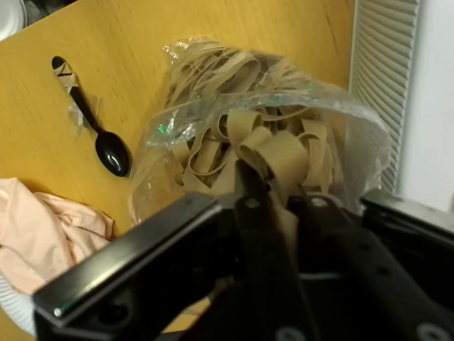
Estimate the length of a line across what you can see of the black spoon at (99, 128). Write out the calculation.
True size: about 15.1 cm
Endpoints: (63, 58), (124, 176)
Apparent size = sqrt((124 - 63)^2 + (176 - 58)^2) = 133 px
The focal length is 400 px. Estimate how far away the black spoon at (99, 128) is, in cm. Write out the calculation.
Distance = focal length * true size / apparent size = 400 * 15.1 / 133 = 45.4 cm
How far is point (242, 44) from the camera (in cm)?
39.8
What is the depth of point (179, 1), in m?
0.396
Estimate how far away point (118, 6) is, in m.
0.412
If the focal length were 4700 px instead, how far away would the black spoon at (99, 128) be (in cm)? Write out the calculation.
Distance = focal length * true size / apparent size = 4700 * 15.1 / 133 = 533.6 cm
